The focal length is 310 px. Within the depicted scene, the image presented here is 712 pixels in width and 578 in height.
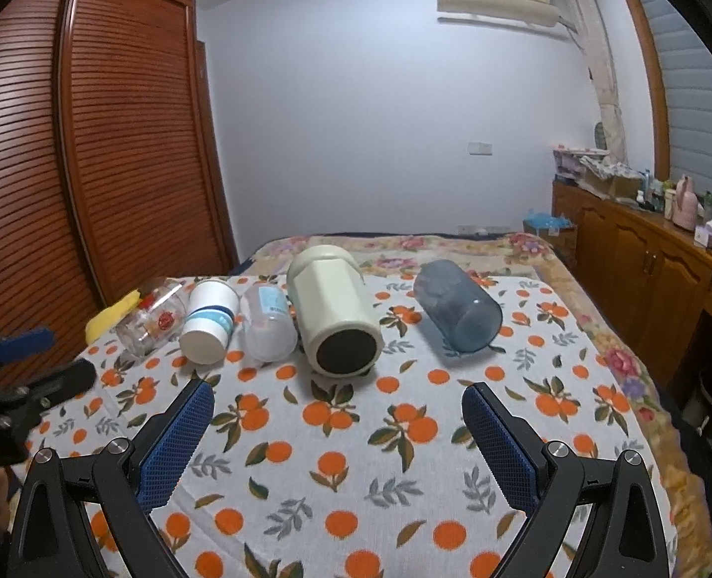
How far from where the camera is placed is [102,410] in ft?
0.749

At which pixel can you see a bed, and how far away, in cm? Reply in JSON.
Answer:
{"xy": [347, 462], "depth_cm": 19.9}

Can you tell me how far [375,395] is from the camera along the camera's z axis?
25.9 centimetres

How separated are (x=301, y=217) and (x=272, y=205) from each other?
26.0cm

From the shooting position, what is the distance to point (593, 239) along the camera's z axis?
1.387 metres

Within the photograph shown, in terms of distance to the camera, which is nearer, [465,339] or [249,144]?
[465,339]

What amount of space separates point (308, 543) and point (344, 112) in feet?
7.412

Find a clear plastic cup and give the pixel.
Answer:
(269, 323)

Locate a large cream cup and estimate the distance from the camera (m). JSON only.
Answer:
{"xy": [334, 316], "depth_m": 0.257}

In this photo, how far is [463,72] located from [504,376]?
219.5 cm

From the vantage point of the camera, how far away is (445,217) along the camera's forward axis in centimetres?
216.7

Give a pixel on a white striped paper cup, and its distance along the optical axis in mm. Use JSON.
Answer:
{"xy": [210, 320], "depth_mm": 296}

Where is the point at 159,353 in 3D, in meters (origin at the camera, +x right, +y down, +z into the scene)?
(-0.245, 0.081, 0.323)

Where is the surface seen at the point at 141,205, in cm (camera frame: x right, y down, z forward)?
(-73.7, -29.5, 84.5)

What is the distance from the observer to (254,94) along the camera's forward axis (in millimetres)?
1894

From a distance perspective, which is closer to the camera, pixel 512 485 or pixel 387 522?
pixel 512 485

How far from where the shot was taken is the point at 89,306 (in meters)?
0.662

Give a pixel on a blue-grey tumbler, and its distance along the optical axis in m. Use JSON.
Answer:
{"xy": [458, 305], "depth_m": 0.284}

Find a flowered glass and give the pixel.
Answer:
(152, 320)

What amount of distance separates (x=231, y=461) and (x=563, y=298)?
1.015 metres

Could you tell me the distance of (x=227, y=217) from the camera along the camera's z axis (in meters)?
2.304

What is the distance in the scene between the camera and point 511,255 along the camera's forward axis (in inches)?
46.75

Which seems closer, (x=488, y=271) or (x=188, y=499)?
(x=188, y=499)
